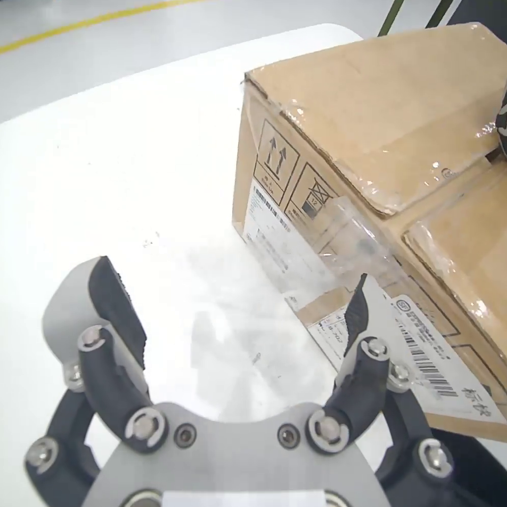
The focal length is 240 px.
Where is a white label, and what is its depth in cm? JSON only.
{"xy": [297, 270], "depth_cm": 21.1}
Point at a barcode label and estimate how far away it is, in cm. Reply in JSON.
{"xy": [256, 190], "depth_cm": 20.4}
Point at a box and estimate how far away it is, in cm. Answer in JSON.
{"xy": [358, 139], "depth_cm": 13.2}
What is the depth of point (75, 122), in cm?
32.9
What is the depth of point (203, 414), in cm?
21.7
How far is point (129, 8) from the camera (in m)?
1.586
